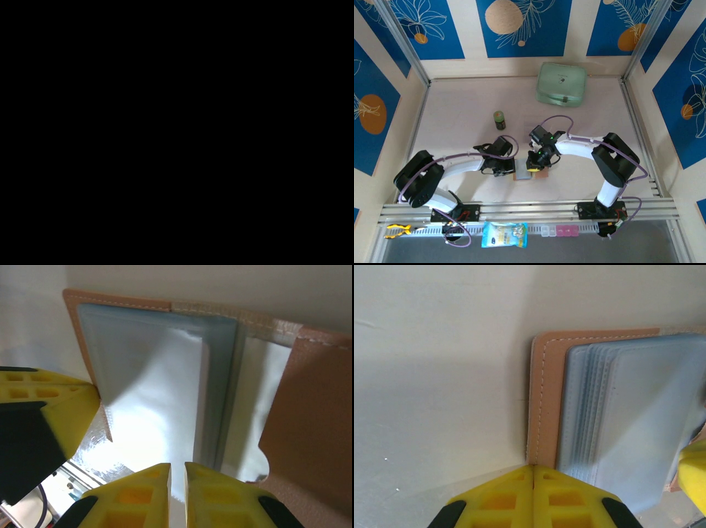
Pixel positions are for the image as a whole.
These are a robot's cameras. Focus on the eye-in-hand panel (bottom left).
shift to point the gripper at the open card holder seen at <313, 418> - 4.3 centimetres right, then 3.6 centimetres up
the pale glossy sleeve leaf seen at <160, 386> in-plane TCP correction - 0.7 centimetres left, then 3.8 centimetres up
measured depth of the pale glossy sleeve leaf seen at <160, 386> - 8.4 centimetres
